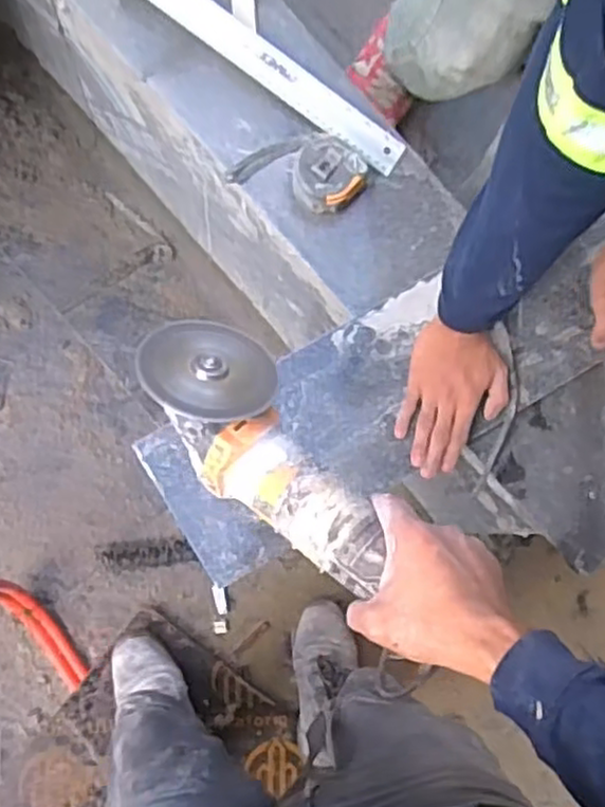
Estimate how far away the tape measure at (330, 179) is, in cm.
79.5
